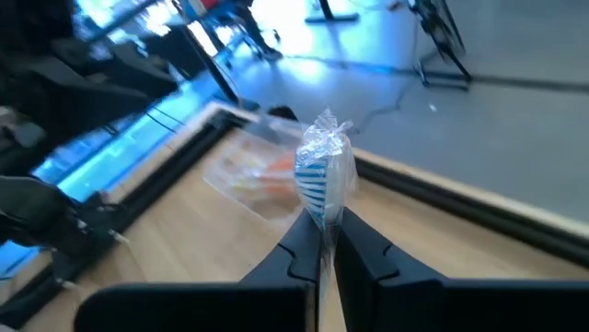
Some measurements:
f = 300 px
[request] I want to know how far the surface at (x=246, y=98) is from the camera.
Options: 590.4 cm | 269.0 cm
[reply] 269.0 cm
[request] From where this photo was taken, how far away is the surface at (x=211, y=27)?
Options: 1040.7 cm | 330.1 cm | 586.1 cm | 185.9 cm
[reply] 330.1 cm
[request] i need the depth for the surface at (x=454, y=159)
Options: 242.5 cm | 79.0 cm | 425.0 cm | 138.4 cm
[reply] 138.4 cm
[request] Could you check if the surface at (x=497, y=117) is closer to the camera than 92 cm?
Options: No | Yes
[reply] No
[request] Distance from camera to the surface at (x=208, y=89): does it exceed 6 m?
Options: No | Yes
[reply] No
